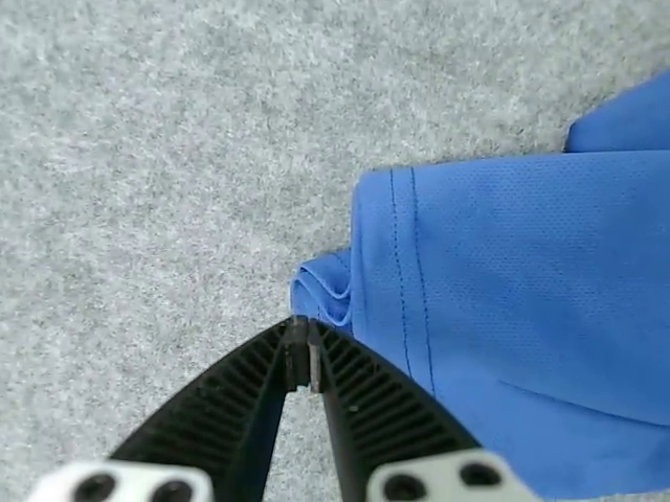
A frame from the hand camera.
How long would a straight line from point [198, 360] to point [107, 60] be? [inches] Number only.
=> 4.5
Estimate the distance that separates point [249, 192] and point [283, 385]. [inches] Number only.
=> 3.1
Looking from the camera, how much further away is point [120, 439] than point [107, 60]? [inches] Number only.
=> 1.1
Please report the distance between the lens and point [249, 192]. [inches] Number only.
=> 6.8
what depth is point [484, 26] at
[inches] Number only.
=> 6.1
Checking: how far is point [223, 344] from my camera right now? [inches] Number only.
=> 7.3
